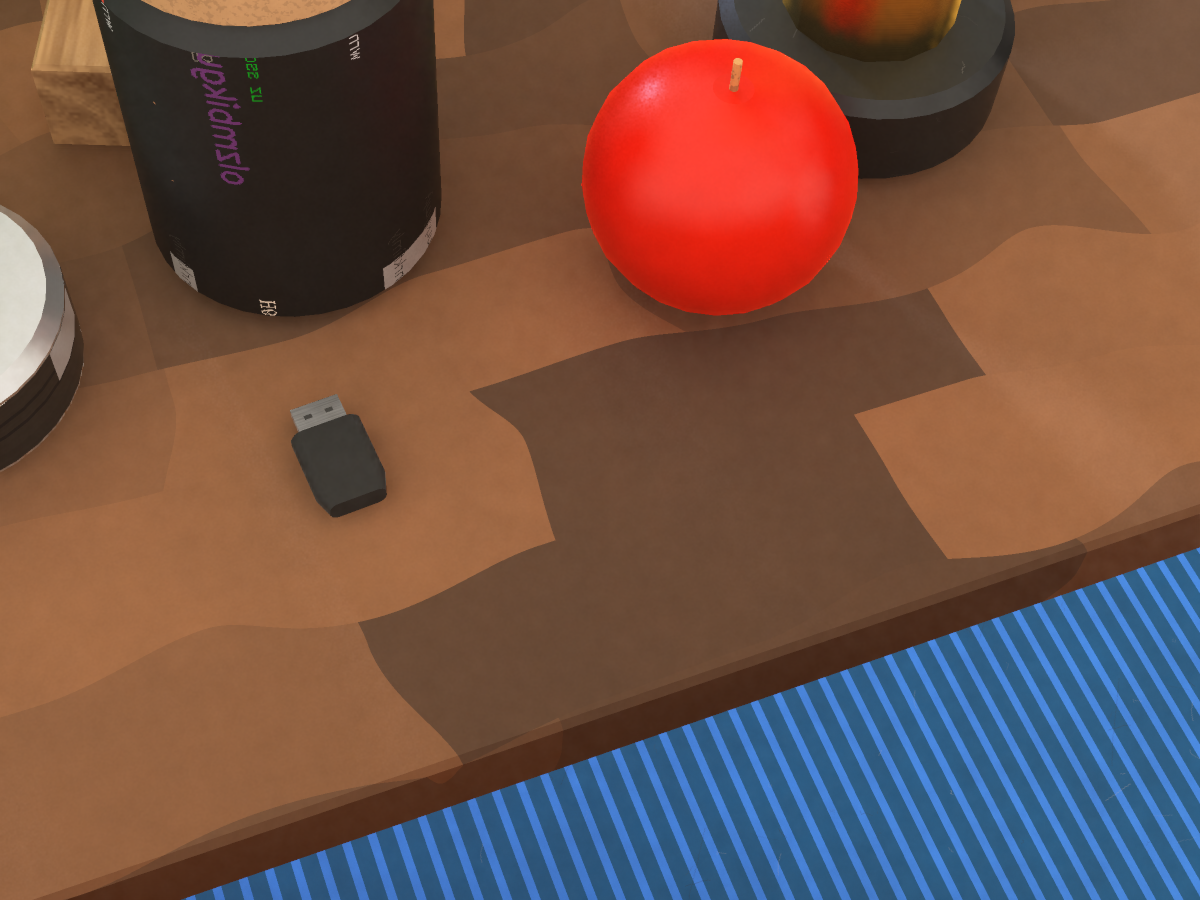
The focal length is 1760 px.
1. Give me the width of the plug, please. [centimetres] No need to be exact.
About 2 centimeters.
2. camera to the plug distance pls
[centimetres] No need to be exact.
About 48 centimeters.
